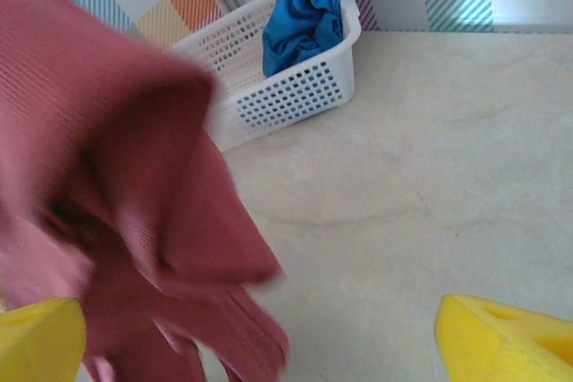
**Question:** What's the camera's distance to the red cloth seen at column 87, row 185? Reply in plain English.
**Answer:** The image puts the red cloth seen at column 87, row 185 at a depth of 5.1 inches.

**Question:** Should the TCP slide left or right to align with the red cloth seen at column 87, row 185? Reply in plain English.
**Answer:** The lateral correction needed for the red cloth seen at column 87, row 185 is to the left.

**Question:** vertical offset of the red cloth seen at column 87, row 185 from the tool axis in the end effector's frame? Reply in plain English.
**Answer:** From the hand camera's perspective, the red cloth seen at column 87, row 185 is offset from the gripper centerline by 0.4 inches up.

